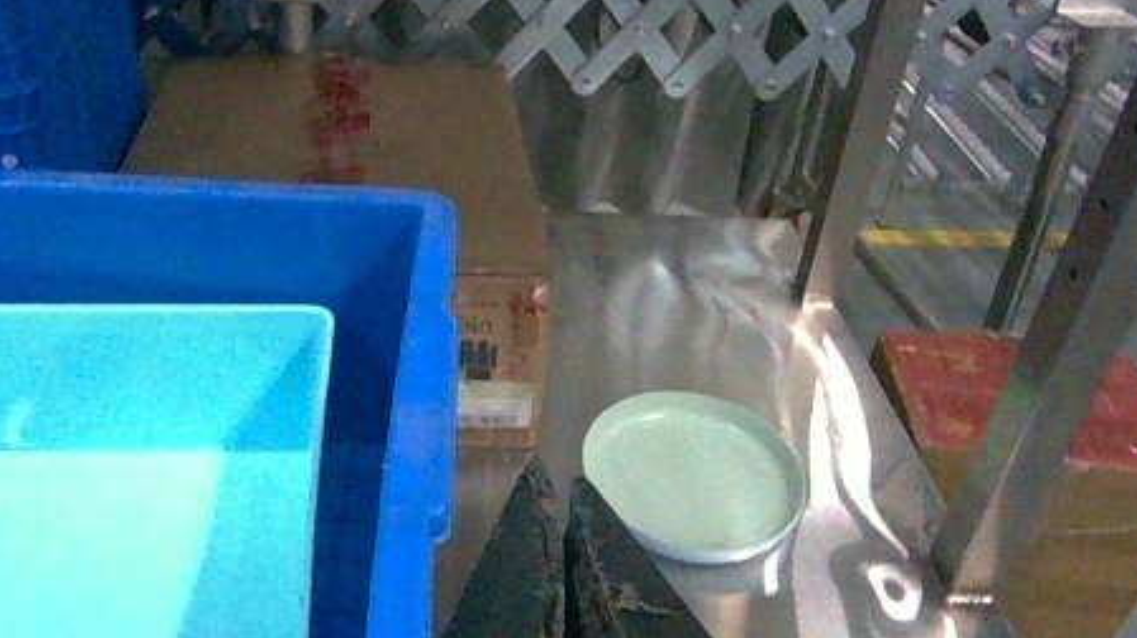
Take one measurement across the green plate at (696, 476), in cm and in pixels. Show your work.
Physical span ≈ 19.3 cm
Endpoints: (621, 401), (771, 551)
Apparent span = sqrt((771 - 621)^2 + (551 - 401)^2) = 212 px
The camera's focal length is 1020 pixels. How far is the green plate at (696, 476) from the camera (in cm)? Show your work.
Distance from the camera = focal length * physical span / apparent span = 1020 * 19.3 / 212 = 92.9 cm
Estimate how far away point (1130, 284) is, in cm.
61.7
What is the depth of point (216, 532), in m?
0.563
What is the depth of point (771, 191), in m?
1.992
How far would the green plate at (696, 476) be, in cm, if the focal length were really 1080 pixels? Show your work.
Distance from the camera = focal length * physical span / apparent span = 1080 * 19.3 / 212 = 98.3 cm
